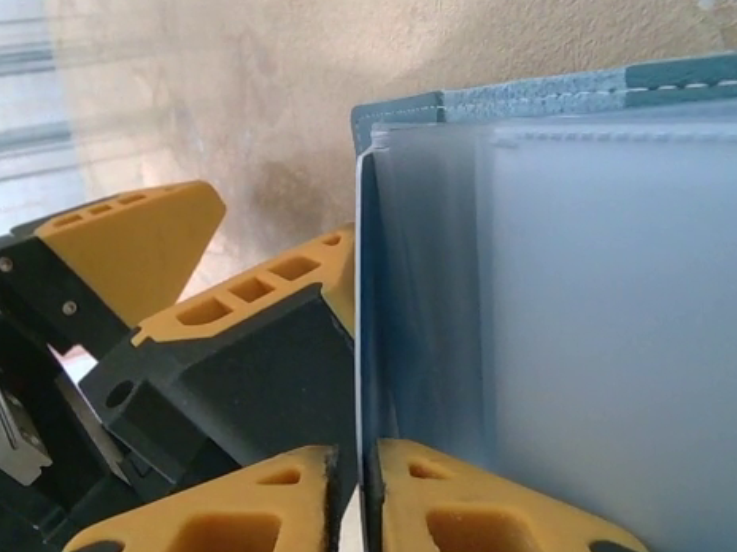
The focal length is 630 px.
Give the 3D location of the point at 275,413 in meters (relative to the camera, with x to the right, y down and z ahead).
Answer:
(-0.018, 0.027, 0.123)

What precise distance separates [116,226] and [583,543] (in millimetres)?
195

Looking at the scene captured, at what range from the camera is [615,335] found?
67 millimetres

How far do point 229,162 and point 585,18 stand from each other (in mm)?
169

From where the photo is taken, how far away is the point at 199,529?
7.1 cm

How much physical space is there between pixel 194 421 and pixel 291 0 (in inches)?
4.53

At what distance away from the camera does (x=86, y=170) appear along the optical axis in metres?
0.518

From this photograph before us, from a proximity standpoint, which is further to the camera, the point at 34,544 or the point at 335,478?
the point at 34,544

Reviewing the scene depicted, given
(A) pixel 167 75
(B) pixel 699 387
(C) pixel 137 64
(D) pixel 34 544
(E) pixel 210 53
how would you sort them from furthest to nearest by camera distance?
(C) pixel 137 64 → (A) pixel 167 75 → (E) pixel 210 53 → (D) pixel 34 544 → (B) pixel 699 387

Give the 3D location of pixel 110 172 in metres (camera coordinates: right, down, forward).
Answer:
(-0.184, -0.074, 0.437)

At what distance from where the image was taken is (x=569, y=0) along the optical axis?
98 mm

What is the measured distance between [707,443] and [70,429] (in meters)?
0.140

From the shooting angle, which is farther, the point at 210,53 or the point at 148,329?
the point at 210,53

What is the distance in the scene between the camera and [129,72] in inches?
12.76

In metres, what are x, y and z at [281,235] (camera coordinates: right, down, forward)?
(-0.030, -0.014, 0.218)

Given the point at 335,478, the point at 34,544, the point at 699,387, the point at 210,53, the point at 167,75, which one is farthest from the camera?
the point at 167,75

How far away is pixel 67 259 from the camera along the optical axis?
0.211 m

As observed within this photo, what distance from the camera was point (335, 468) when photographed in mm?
86

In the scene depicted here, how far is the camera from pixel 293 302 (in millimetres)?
126

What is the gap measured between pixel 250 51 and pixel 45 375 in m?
0.115

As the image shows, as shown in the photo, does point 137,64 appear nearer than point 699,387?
No

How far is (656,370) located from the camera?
63 mm
